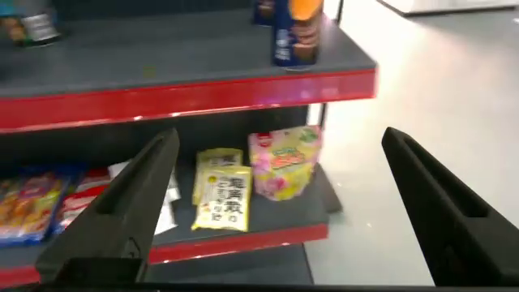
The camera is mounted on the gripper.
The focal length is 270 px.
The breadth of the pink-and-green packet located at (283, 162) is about 161mm.
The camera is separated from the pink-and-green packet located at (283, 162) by 635mm.
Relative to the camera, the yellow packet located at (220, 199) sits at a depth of 685mm.
